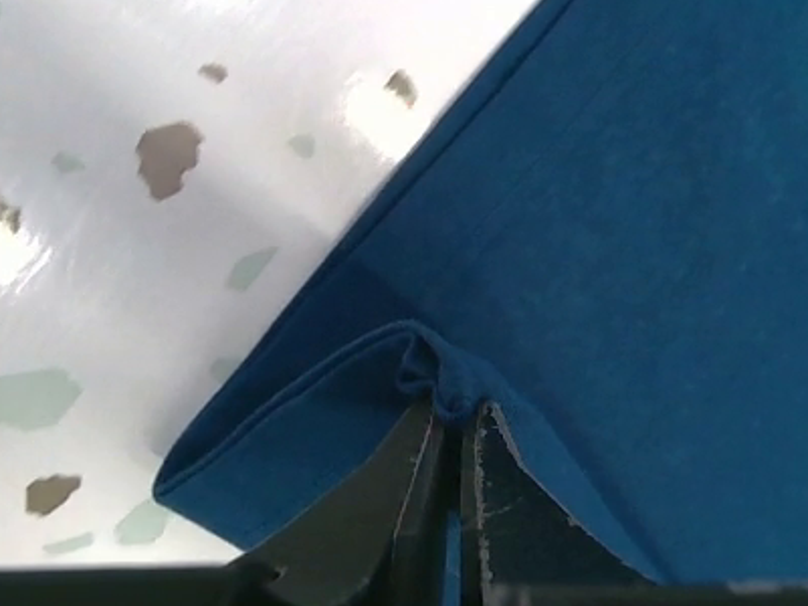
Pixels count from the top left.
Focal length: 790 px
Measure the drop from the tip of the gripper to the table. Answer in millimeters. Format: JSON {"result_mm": 49}
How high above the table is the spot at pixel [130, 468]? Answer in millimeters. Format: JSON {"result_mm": 0}
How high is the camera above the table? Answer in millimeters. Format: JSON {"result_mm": 180}
